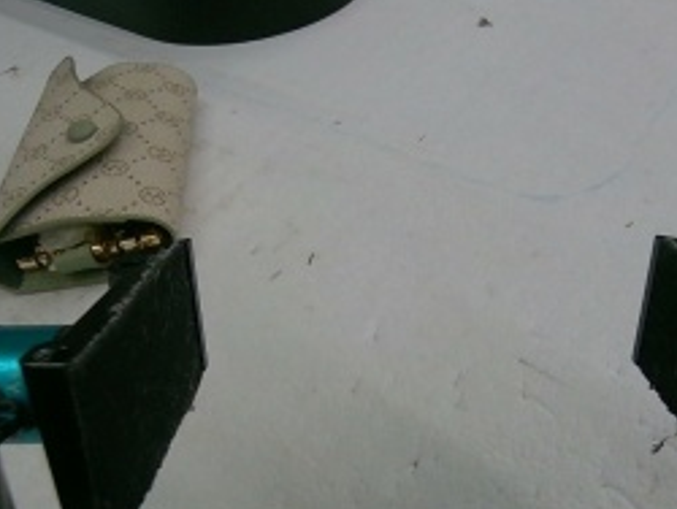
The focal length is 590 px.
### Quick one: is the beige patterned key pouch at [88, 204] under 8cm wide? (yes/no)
Yes

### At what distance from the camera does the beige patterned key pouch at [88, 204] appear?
18.5cm

